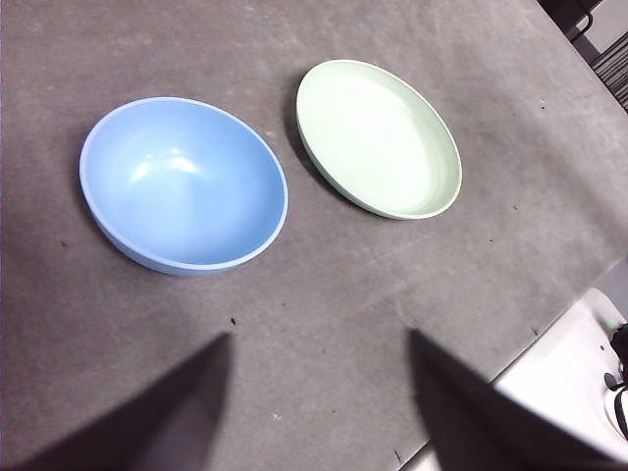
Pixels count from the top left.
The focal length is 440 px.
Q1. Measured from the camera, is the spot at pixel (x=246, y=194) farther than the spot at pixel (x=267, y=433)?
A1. yep

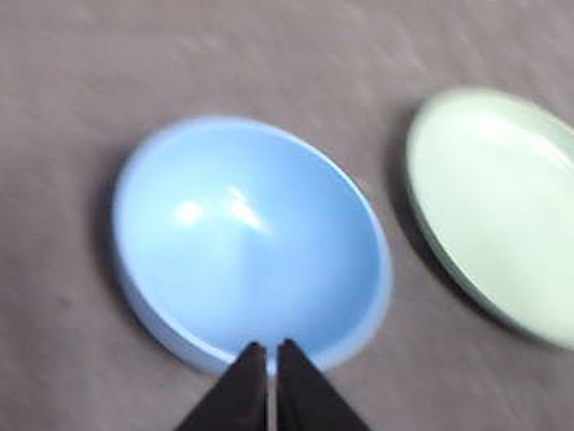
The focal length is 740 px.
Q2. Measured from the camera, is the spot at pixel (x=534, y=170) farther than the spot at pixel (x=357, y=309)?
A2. yep

